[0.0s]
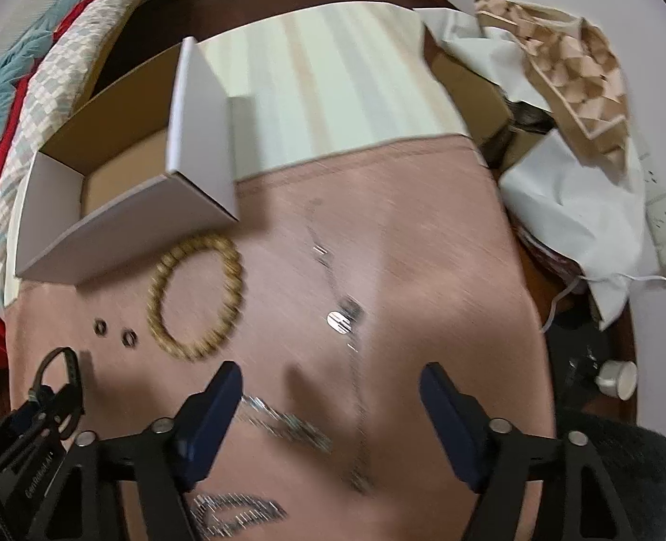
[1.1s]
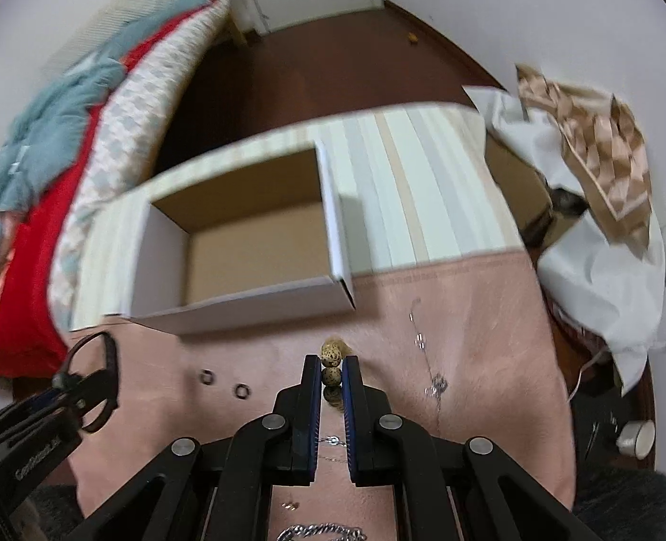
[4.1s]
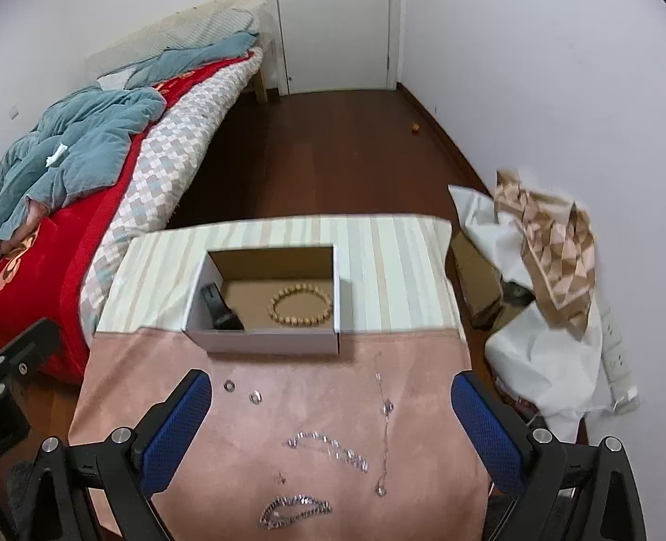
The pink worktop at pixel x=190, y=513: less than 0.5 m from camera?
Yes
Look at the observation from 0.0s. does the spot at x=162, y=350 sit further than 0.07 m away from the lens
Yes
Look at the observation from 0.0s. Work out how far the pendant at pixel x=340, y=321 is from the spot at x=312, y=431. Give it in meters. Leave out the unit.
0.067
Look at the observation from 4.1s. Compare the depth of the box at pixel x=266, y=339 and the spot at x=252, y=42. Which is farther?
spot at x=252, y=42
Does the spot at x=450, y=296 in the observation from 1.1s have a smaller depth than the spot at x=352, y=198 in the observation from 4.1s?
Yes
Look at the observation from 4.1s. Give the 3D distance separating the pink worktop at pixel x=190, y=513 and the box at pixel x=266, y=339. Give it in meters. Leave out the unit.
0.248
